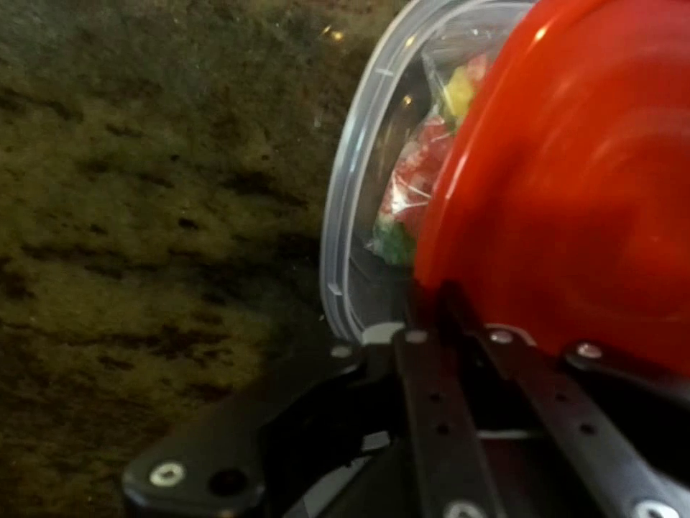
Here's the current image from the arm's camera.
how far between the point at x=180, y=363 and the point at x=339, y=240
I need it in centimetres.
15.0 centimetres
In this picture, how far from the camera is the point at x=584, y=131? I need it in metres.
0.160 metres
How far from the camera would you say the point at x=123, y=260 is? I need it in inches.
10.3 inches
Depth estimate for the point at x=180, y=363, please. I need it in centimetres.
29.3 centimetres
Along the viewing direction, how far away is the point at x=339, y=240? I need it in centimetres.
19.2 centimetres
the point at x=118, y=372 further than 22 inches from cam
no
